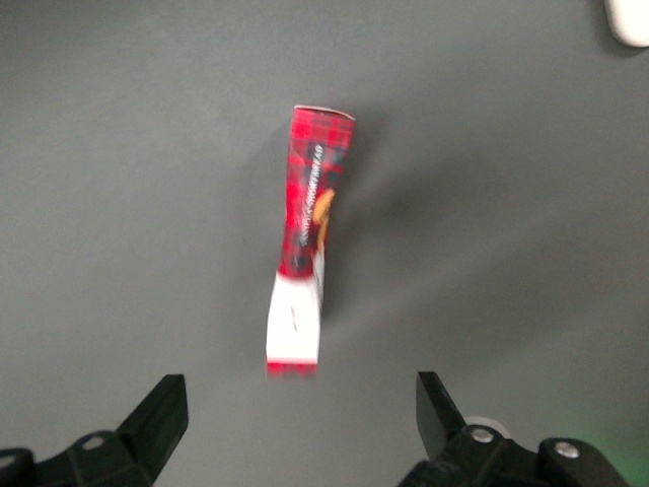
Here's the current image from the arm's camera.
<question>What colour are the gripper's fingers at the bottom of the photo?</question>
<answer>The gripper's fingers are black.</answer>
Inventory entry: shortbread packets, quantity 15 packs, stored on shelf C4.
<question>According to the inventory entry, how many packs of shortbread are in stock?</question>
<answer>There are 15 packs in stock.</answer>
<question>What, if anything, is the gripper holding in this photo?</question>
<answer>Nothing</answer>
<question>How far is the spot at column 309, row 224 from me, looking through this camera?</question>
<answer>278 millimeters</answer>
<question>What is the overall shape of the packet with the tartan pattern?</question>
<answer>Long and narrow</answer>
